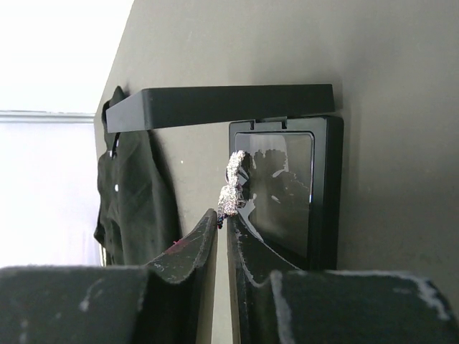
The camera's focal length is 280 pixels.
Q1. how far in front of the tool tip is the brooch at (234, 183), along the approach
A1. 0.6 cm

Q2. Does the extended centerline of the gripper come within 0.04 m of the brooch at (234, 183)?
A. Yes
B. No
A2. A.

